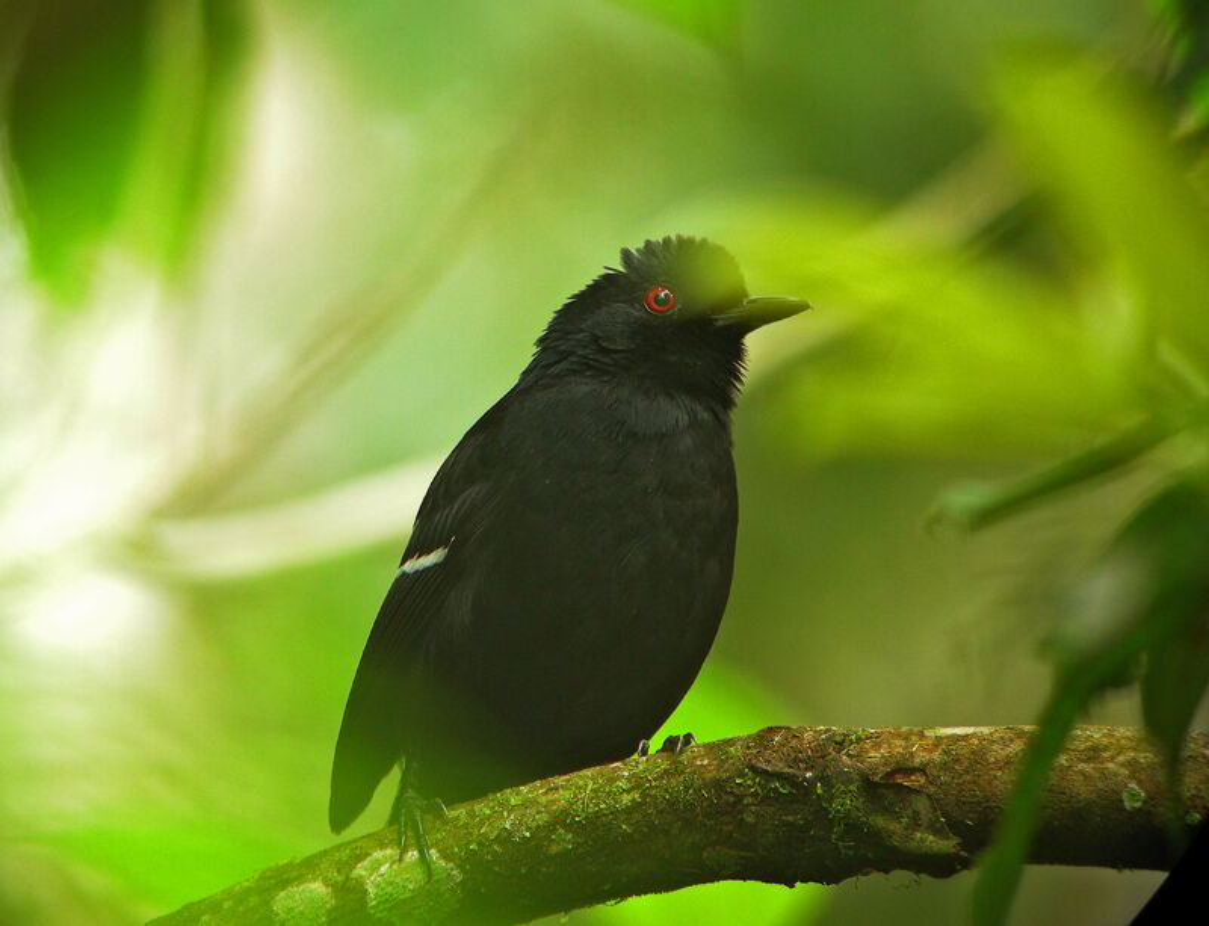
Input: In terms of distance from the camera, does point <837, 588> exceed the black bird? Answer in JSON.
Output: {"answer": true}
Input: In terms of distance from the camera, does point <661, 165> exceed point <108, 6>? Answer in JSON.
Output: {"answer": true}
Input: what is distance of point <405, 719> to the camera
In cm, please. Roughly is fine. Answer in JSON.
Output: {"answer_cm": 38}
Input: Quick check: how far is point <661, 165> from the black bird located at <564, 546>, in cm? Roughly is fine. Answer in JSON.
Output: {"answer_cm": 8}
